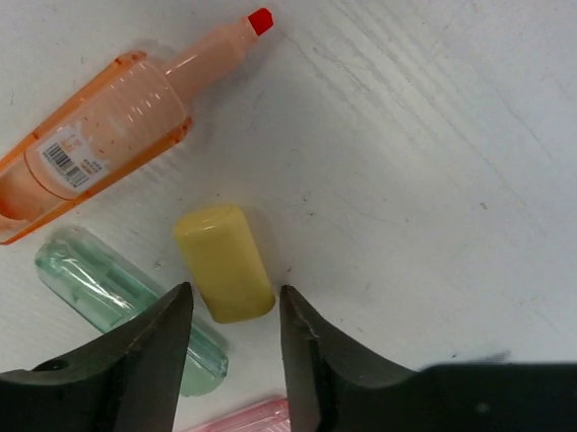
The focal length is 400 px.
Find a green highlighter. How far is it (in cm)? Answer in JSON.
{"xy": [108, 291], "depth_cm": 14.2}
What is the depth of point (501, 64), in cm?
10.8
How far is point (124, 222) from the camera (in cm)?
13.8
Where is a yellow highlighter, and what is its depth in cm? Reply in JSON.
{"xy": [214, 238], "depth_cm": 12.3}
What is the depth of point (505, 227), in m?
0.133
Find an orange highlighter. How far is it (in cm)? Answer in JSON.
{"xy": [128, 116], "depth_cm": 10.7}
